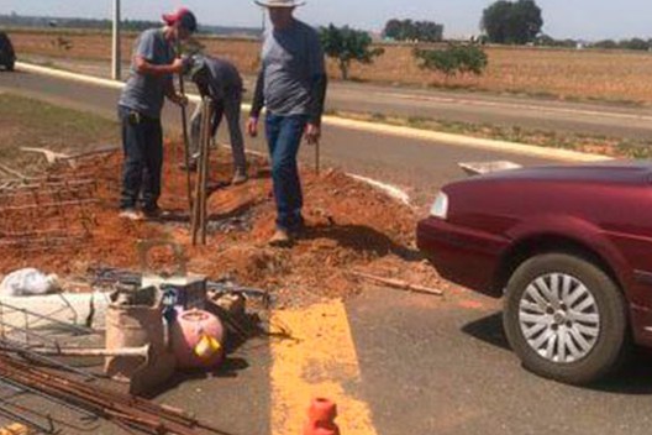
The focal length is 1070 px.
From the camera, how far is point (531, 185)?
5.55m

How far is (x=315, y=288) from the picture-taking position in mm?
6965

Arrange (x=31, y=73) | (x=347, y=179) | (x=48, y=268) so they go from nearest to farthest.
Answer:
(x=48, y=268)
(x=347, y=179)
(x=31, y=73)

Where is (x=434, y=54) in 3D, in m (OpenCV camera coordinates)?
(5.75, -8.64, 56.76)

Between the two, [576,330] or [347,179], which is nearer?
[576,330]

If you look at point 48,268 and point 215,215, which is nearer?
point 48,268

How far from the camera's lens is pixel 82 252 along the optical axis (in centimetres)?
735

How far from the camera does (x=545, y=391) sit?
17.2ft

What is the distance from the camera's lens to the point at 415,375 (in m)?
5.46

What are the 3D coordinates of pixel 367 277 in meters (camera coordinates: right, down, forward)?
(0.28, 0.41, 7.30)

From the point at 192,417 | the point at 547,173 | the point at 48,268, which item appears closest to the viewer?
the point at 192,417

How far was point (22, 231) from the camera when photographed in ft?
25.7

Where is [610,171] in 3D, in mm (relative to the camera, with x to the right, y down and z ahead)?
(1466, -238, 5503)

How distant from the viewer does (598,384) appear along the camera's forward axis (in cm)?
529

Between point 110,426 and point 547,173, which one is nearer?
point 110,426

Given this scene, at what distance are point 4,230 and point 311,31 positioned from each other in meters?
2.70

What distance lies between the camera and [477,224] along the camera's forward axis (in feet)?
18.9

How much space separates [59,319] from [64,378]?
767 millimetres

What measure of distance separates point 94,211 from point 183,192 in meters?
1.54

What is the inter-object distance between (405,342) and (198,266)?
5.59ft

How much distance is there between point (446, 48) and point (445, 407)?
54396mm

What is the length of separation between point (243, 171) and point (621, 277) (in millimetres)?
5740

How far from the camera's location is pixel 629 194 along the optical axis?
16.7 ft
